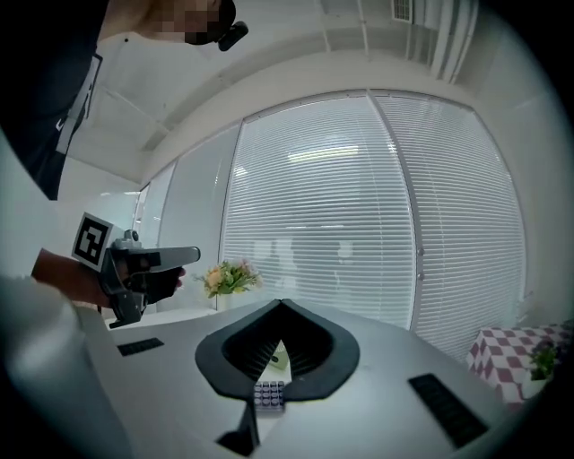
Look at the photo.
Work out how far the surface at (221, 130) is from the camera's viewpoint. I'd estimate 1.060 m.
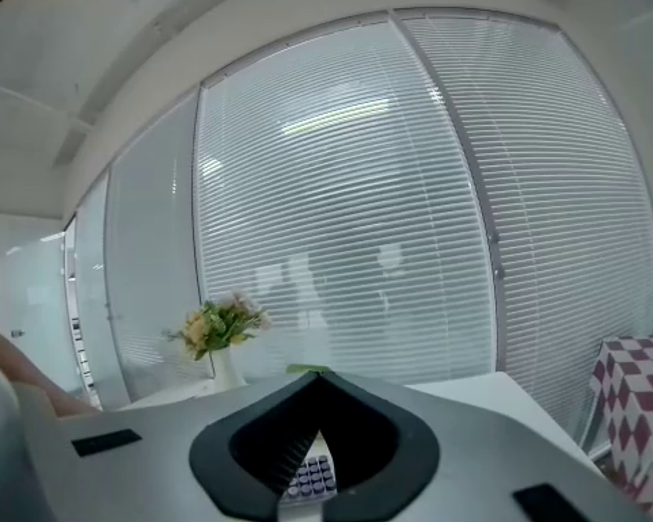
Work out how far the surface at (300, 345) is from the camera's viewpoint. I'd estimate 0.664 m.
